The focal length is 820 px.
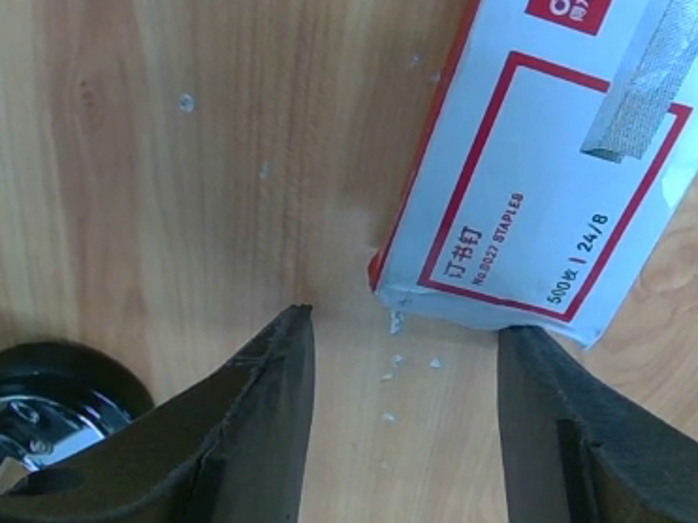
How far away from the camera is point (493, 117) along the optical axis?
0.368ft

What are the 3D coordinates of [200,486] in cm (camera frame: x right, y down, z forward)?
(-1.3, 2.0, 7.4)

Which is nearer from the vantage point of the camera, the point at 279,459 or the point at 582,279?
the point at 279,459

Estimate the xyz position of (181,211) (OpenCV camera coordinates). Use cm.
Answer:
(-2.9, -0.9, 14.3)

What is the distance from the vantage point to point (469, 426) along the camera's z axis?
16.7 cm

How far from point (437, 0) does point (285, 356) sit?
0.06 metres

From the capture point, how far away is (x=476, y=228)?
0.405 ft

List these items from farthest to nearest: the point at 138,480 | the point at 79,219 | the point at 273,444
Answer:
1. the point at 79,219
2. the point at 273,444
3. the point at 138,480

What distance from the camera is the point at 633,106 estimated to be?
0.11m

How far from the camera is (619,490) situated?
70mm

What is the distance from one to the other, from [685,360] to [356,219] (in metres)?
0.07

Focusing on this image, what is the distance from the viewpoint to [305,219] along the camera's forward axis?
14.1cm

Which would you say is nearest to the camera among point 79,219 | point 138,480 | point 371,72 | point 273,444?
point 138,480

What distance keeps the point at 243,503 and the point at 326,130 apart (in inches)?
2.58

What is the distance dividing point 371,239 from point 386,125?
0.02 m

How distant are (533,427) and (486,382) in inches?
2.09

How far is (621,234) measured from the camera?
4.77 inches

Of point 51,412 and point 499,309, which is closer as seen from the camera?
point 499,309

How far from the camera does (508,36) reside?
105 millimetres

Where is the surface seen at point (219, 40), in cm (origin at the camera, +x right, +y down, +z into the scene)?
(-1.9, -3.3, 12.3)

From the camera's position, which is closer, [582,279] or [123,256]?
[582,279]

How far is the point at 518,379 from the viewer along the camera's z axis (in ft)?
0.39

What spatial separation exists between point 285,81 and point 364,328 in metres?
0.05
